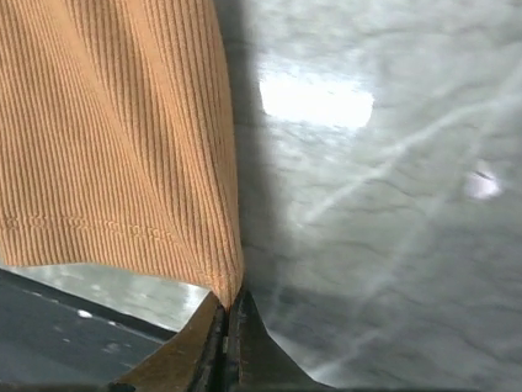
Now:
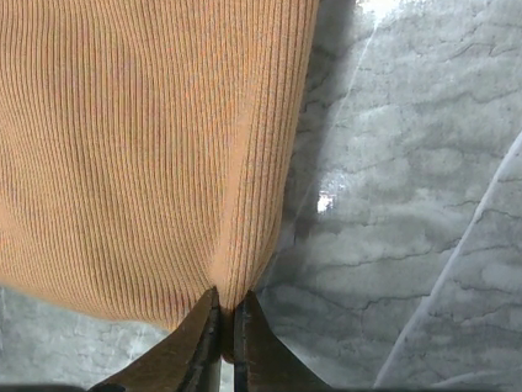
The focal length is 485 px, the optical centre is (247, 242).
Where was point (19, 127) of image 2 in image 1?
out of view
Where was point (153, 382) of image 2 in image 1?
on the gripper
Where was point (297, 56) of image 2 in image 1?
moved
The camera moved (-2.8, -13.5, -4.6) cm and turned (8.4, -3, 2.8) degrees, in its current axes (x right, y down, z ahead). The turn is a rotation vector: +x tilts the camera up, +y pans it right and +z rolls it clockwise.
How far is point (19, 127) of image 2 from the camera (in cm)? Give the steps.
Same point in image 1: out of view, so can't triangulate
Depth by eye ~ 15.7 cm
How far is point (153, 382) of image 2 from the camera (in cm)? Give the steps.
Same point in image 1: it moves with the camera, so can't triangulate
Depth by eye ~ 7.9 cm
